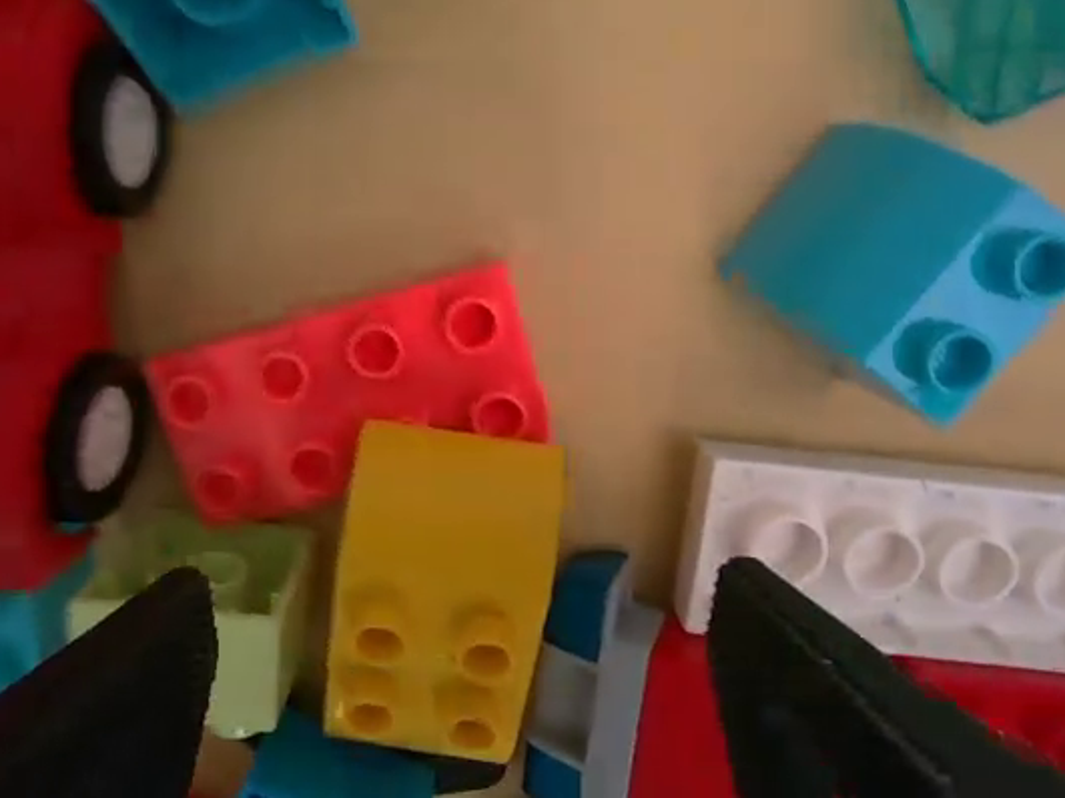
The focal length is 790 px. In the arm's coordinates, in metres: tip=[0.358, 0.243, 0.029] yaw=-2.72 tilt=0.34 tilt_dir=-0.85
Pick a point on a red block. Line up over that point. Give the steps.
Red block: pixel (353, 379)
Going straight down, the gripper lands at: (478, 541)
Offset right in the picture: about -0.022 m
Offset up in the picture: about 0.020 m
Picture right, in the arm's axes = (cos(yaw), sin(yaw)) = (cos(-2.72), sin(-2.72)) = (-0.912, -0.409)
Picture up, in the arm's axes = (-sin(yaw), cos(yaw)) = (0.409, -0.912)
Move = offset right * picture right + offset up * picture up = -0.022 * (-0.912, -0.409) + 0.020 * (0.409, -0.912) = (0.028, -0.009) m
Goal = tip + move = (0.358, 0.243) + (0.028, -0.009) = (0.386, 0.234) m
Distance to move = sqrt(0.028^2 + (-0.009)^2) = 0.029 m
Lined up before the move (within 0.02 m)? 0.029 >= 0.02, so no
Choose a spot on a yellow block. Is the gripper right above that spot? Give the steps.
Yellow block: pixel (448, 560)
Going straight down, the gripper lands at: (478, 541)
Offset right in the picture: about -0.005 m
Offset up in the picture: about -0.003 m
Picture right, in the arm's axes = (cos(yaw), sin(yaw)) = (cos(-2.72), sin(-2.72)) = (-0.912, -0.409)
Picture up, in the arm's axes = (-sin(yaw), cos(yaw)) = (0.409, -0.912)
Move = offset right * picture right + offset up * picture up = -0.005 * (-0.912, -0.409) + (-0.003) * (0.409, -0.912) = (0.003, 0.005) m
Goal = tip + move = (0.358, 0.243) + (0.003, 0.005) = (0.361, 0.248) m
Distance to move = sqrt(0.003^2 + 0.005^2) = 0.006 m
Lined up (within 0.02 m)? 0.006 < 0.02, so yes
